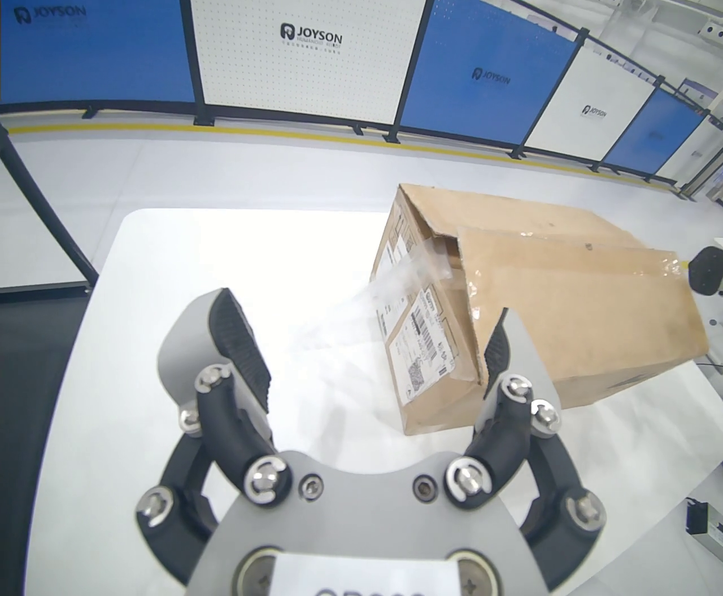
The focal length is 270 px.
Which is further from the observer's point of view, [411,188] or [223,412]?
[411,188]

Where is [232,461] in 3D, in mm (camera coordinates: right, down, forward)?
(-34, 41, 65)

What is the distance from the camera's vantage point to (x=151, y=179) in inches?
56.52

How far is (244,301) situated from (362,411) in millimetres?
213

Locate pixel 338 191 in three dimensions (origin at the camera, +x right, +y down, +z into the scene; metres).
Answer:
(-0.192, -0.692, 1.736)

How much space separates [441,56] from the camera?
1.981 m

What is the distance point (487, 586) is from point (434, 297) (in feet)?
0.656

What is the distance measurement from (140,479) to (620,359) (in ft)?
1.421

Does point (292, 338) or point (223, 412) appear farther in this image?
point (292, 338)

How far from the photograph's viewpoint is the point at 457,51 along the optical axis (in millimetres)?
1975

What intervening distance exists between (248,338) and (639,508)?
499 mm

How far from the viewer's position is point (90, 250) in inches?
42.29

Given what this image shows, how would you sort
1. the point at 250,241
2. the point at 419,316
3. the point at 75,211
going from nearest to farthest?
1. the point at 419,316
2. the point at 250,241
3. the point at 75,211

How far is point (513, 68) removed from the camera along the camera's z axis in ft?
7.083

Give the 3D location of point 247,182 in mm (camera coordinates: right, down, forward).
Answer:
(-728, -705, 1603)

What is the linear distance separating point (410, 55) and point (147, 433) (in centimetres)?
263.4

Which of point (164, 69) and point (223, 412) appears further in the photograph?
point (164, 69)

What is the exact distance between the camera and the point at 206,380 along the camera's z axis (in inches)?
3.00

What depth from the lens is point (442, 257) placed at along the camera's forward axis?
0.793 ft

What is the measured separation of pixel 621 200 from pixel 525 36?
84.38 inches

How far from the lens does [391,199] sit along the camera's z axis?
1.817 m

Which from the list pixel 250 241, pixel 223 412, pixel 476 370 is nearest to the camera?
pixel 223 412

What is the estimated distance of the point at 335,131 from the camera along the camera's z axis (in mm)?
2255
